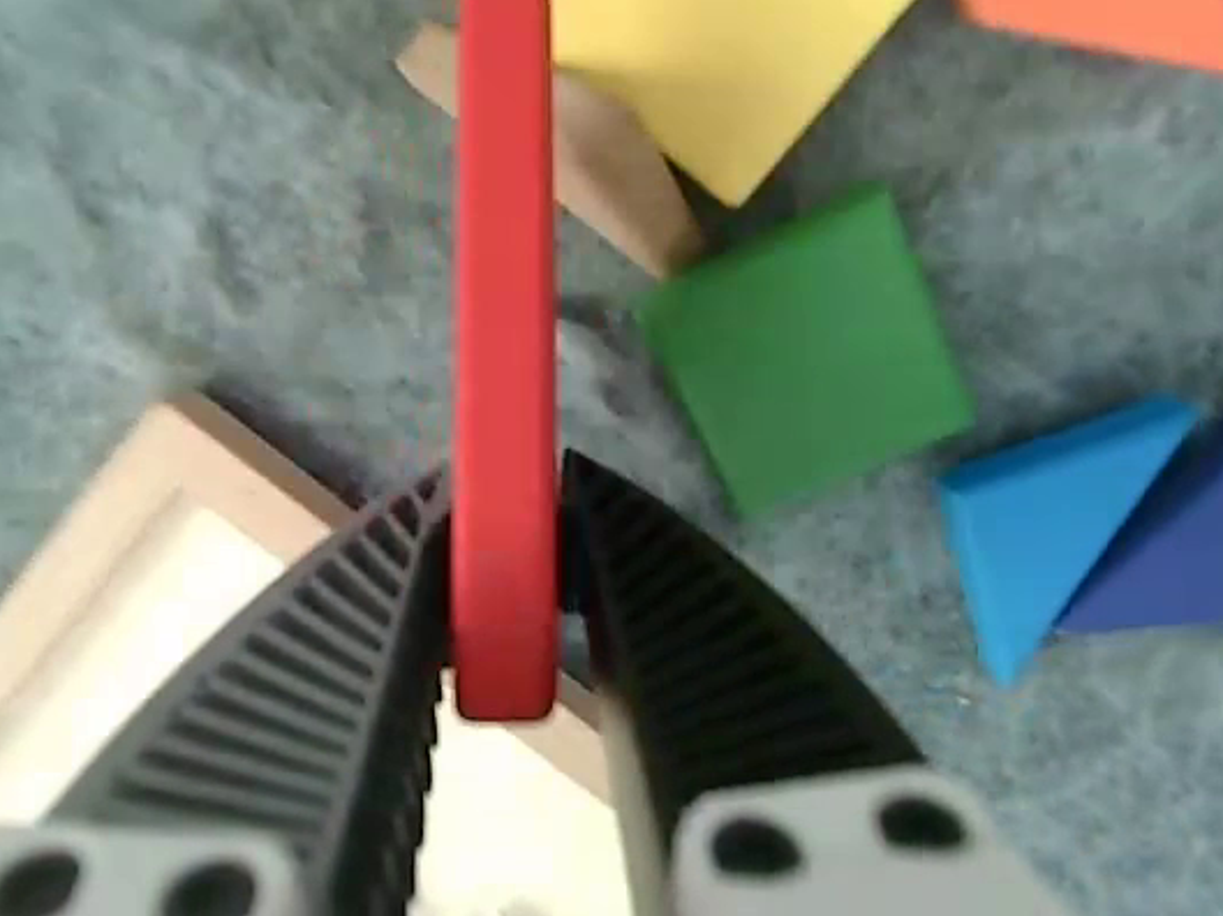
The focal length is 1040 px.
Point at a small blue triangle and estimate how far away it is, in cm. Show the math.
Position in the image: (1034, 514)
Edges: (975, 460), (1104, 550)
Apparent size = √((1104 − 975)² + (550 − 460)²) = 157 px
Real size ≈ 2.1 cm
Depth = focal length × real size ÷ apparent size = 1040 × 2.1 ÷ 157 = 13.9 cm
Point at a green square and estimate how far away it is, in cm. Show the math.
Position in the image: (803, 352)
Edges: (689, 415), (930, 299)
Apparent size = √((930 − 689)² + (415 − 299)²) = 267 px
Real size ≈ 3.5 cm
Depth = focal length × real size ÷ apparent size = 1040 × 3.5 ÷ 267 = 13.6 cm
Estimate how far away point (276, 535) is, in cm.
15.4
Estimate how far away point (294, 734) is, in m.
0.085
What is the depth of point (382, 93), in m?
0.140
